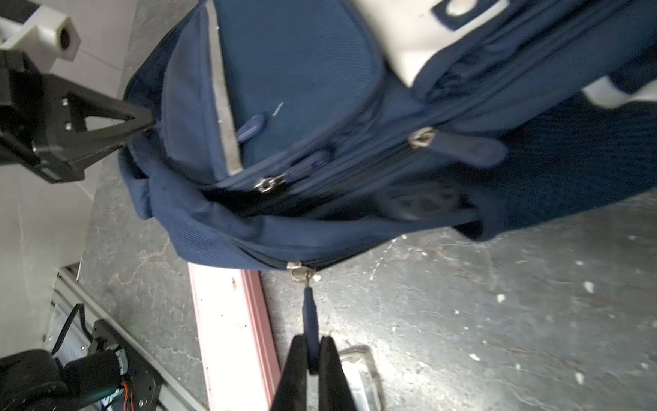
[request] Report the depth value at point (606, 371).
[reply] The depth is 0.17 m.
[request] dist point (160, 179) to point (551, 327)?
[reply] roughly 0.31 m
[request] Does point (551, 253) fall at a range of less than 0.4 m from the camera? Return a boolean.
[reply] true
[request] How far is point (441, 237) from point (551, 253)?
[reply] Estimated: 0.07 m.
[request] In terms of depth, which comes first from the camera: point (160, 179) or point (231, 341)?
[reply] Point (160, 179), it seems.
